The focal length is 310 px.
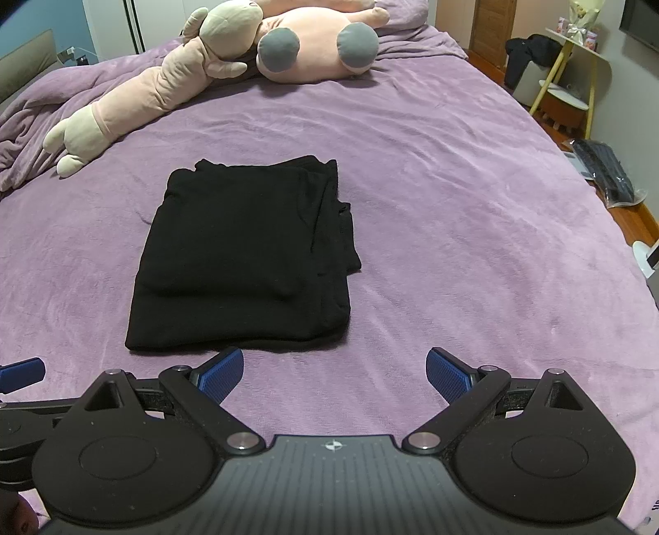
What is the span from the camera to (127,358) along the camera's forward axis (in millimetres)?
251

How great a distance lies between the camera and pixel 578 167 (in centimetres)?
128.4

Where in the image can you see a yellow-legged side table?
(592, 90)

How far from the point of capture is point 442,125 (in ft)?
1.531

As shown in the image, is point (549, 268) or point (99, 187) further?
point (99, 187)

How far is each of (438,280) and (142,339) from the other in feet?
0.974

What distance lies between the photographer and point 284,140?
0.458 metres

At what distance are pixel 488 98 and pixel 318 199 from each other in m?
0.550

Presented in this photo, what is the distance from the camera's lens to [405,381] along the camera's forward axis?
23.7cm

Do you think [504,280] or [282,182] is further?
[282,182]

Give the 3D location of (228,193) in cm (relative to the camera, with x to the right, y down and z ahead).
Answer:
(-12.8, -10.2, 34.6)

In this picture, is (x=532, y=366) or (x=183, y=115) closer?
(x=532, y=366)

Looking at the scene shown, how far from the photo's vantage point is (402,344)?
0.256 metres

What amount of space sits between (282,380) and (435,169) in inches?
13.45

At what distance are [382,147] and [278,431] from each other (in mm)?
400

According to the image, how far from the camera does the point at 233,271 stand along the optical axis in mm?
274

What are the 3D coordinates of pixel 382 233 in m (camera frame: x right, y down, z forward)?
(0.052, -0.050, 0.335)

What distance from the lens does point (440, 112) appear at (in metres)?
0.501
